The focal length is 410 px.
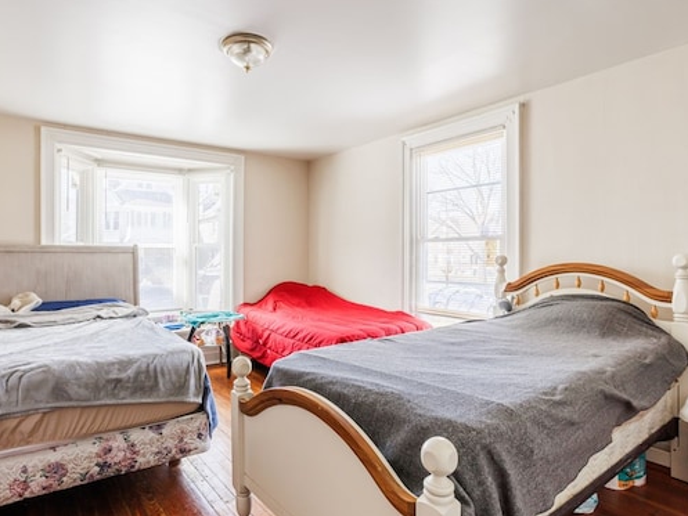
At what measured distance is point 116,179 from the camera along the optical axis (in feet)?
13.6

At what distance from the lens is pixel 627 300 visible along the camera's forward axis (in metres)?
2.52

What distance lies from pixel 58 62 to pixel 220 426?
8.19ft

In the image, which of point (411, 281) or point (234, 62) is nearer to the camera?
point (234, 62)

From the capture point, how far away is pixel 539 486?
119 cm

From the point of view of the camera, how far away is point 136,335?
89.9 inches

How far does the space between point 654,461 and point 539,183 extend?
5.82 ft

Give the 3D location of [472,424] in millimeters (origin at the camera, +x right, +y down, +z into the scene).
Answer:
(338, 443, 1134)

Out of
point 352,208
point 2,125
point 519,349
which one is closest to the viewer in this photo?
point 519,349

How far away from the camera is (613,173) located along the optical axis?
2672mm

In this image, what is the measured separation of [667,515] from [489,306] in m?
1.56

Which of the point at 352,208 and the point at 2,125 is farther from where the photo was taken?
the point at 352,208

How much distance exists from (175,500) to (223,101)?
2551mm

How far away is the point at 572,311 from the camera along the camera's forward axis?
2.44 m

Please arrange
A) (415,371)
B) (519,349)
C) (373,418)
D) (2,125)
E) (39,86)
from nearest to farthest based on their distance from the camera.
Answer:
1. (373,418)
2. (415,371)
3. (519,349)
4. (39,86)
5. (2,125)

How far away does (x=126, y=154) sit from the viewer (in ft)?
12.6

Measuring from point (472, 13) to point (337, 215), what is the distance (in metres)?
2.83

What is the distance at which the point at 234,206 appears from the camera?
4.40 m

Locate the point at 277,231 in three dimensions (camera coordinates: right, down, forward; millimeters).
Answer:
(-790, -306, 4788)

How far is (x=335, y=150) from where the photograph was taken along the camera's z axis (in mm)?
4524

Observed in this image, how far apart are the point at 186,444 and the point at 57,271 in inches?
87.6

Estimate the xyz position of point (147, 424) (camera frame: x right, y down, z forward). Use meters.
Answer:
(-0.94, 0.80, 1.89)

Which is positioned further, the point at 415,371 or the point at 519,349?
the point at 519,349
